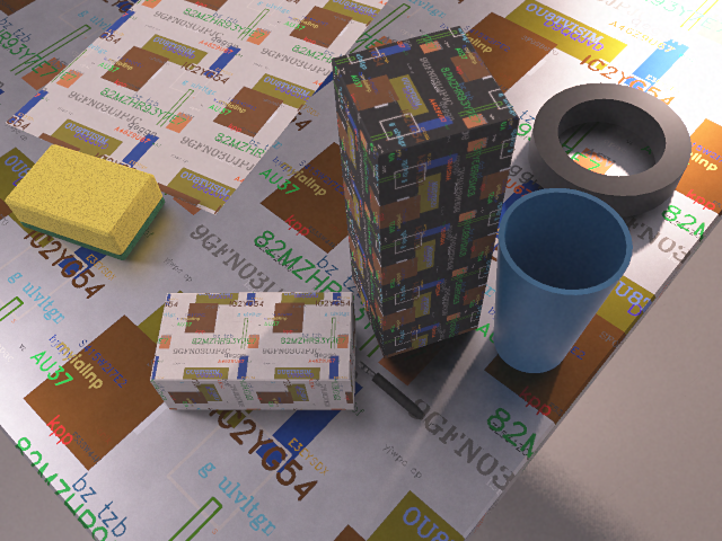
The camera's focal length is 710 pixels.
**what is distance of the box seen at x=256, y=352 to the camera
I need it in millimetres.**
Close to 408 mm.

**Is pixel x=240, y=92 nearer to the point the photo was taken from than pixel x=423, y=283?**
Nope.

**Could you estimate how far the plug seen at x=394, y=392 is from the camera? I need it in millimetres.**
Maybe 431 mm.

